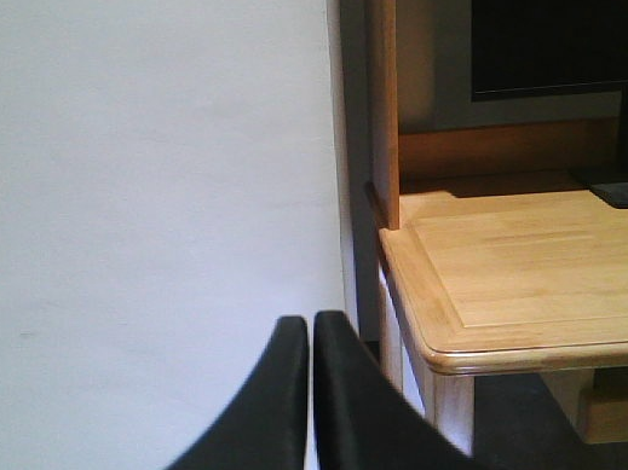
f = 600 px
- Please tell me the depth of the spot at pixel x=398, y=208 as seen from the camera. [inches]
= 31.9
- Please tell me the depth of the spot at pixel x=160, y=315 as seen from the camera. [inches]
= 33.7
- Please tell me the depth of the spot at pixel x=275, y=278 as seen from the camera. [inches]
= 32.9
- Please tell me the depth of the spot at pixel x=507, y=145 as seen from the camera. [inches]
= 39.3
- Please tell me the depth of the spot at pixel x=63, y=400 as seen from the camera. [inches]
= 35.7
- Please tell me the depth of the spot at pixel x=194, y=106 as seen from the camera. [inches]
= 29.2
